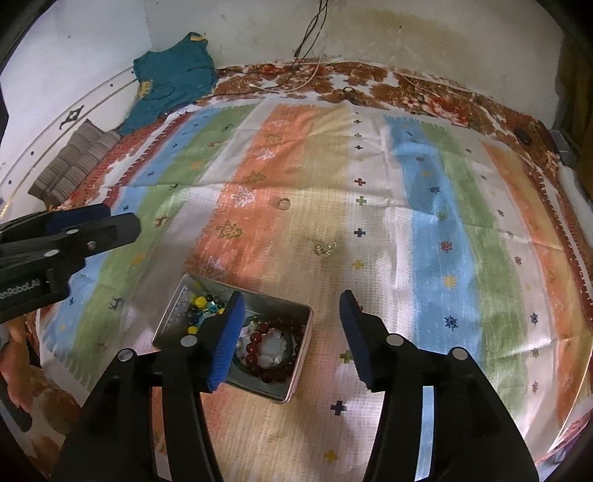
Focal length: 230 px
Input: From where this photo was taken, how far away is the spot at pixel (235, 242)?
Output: 323 mm.
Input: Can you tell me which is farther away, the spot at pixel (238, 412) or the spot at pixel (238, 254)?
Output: The spot at pixel (238, 254).
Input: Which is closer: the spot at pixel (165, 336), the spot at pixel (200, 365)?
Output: The spot at pixel (200, 365).
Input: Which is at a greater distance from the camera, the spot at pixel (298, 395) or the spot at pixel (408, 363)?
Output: The spot at pixel (298, 395).
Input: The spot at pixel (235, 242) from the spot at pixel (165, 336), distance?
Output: 168 mm.
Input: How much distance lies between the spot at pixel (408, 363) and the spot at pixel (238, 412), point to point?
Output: 209 mm.
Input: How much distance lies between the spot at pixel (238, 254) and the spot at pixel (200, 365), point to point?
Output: 250 mm.
